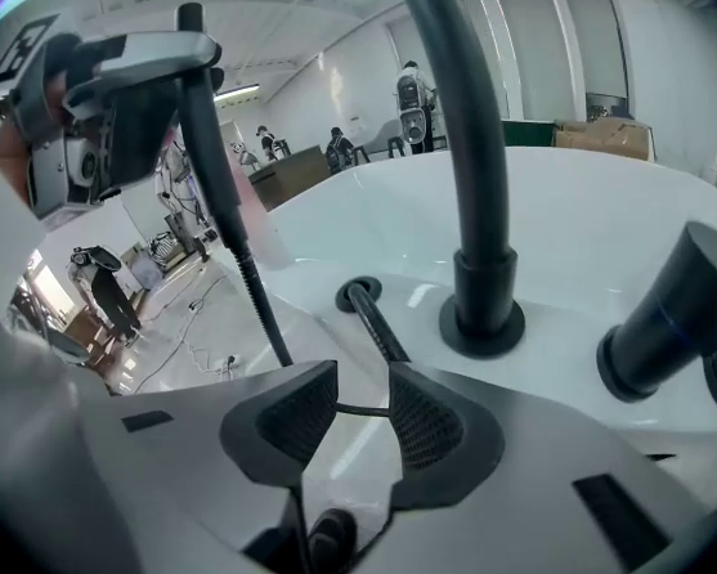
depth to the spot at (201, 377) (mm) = 934
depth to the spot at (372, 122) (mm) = 2935
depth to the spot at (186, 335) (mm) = 1313
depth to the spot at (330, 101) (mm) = 3007
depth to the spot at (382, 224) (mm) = 883
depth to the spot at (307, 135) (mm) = 3958
